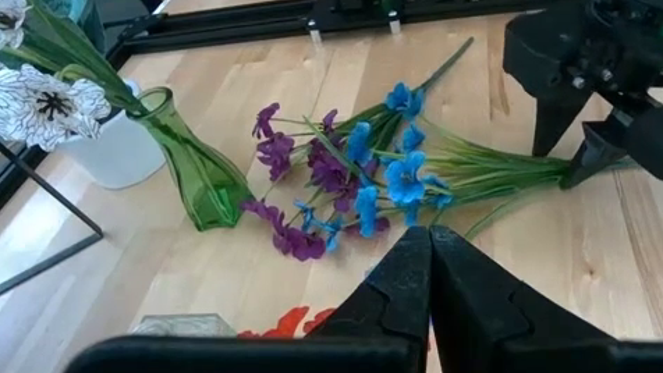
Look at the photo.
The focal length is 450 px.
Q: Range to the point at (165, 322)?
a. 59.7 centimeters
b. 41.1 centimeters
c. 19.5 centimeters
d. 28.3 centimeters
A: d
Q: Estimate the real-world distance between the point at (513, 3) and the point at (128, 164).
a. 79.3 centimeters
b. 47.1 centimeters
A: b
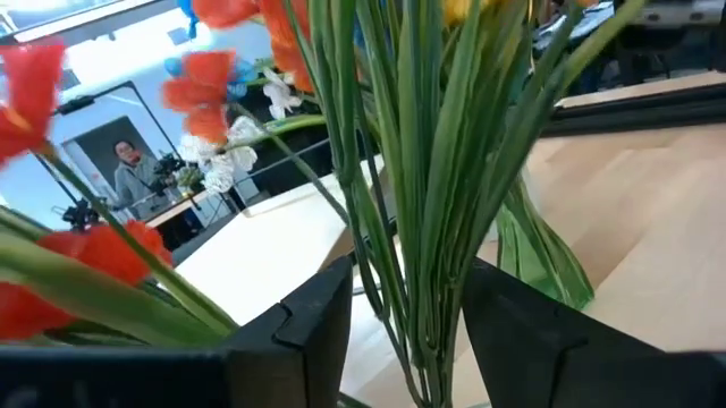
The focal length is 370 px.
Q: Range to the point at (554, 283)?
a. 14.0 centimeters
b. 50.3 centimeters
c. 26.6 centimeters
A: c
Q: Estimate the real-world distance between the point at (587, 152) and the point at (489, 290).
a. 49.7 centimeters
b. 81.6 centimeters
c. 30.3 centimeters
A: a
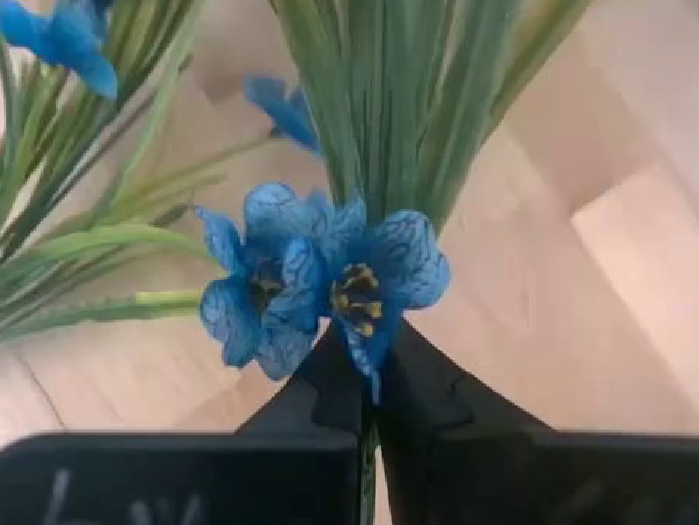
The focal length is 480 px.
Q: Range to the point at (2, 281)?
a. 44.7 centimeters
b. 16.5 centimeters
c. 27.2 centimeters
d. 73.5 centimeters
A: b
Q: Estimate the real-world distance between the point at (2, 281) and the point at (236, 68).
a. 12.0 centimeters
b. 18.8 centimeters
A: a
